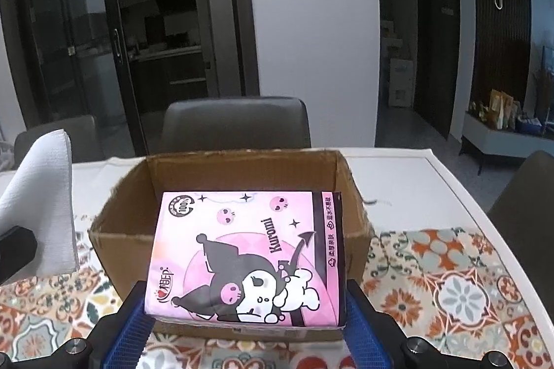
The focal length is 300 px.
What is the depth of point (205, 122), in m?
0.72
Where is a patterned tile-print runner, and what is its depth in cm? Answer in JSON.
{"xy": [447, 286], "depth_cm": 31.8}
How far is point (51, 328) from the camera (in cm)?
31.6
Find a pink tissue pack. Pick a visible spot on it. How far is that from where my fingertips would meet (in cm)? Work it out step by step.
Where the fingertips would meet: at (247, 286), depth: about 12.9 cm
Pink tissue pack: at (247, 258), depth: about 9.9 cm
Forward = object depth - fingertip depth = 9.9 - 12.9 = -3.0 cm
Right of the fingertips: about 0.0 cm
Down from the fingertips: about -1.8 cm
Straight-line distance = sqrt(forward^2 + right^2 + down^2) = sqrt((-3.0)^2 + 0.0^2 + (-1.8)^2) = 3.5 cm
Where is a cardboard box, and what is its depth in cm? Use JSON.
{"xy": [140, 200], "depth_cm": 33.8}
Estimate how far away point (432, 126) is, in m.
2.65
